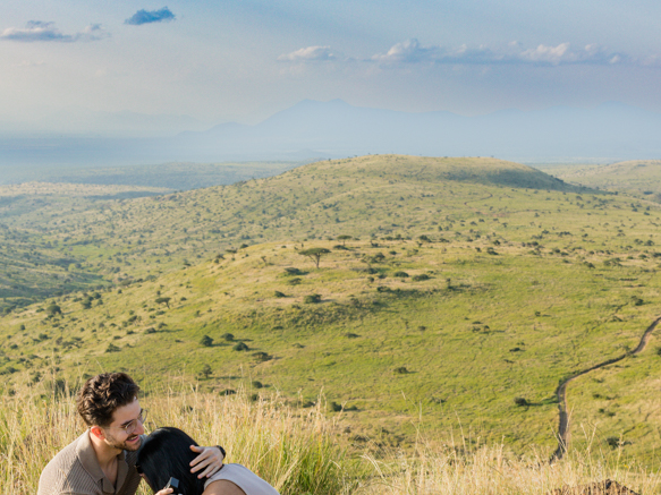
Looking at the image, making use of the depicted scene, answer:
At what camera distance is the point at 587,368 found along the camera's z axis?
79.3m

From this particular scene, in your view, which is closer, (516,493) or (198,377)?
(516,493)

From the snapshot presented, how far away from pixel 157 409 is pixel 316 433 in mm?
2686

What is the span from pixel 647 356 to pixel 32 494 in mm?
81167

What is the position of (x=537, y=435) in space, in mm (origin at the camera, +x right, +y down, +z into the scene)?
(19174, 17745, 65086)

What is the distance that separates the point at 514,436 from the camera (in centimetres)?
6479

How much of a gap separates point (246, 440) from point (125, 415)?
2581 millimetres

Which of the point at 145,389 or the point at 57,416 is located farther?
the point at 145,389

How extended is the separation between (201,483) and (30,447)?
3444mm

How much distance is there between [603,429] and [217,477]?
6638 cm

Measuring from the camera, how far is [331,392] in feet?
240

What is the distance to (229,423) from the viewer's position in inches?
259

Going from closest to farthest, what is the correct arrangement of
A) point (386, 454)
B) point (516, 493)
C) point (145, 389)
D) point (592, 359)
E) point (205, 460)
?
1. point (205, 460)
2. point (516, 493)
3. point (386, 454)
4. point (145, 389)
5. point (592, 359)

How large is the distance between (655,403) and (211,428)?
6729 cm

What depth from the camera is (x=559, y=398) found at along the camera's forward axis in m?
73.0

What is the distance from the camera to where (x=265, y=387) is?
69.3 metres

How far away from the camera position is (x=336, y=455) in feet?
22.1

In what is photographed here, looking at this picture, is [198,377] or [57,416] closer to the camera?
[57,416]

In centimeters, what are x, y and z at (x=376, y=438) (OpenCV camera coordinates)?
(389, 1655, 5878)

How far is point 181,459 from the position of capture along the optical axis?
12.0 ft

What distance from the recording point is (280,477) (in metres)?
5.78

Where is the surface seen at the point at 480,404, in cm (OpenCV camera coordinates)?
(1562, 1687, 7361)

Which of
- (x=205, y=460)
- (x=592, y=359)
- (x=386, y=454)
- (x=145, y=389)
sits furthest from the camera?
(x=592, y=359)
